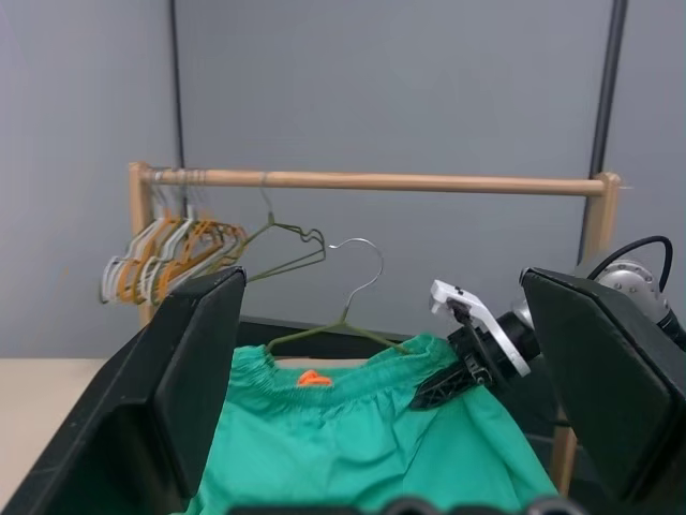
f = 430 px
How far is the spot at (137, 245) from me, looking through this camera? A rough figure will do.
~65 cm
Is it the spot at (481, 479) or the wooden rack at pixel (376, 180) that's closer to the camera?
The spot at (481, 479)
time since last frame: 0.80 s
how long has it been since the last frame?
it's been 0.80 s since the last frame.
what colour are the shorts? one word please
green
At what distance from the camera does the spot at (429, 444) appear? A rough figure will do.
~38 cm
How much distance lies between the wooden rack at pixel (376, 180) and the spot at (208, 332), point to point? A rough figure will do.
~63 cm
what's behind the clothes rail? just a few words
plain grey wall panels
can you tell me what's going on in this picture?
a robot arm is holding a piece of clothing with a hanger at its waistband, in front of a wooden rail with more hangers on it.
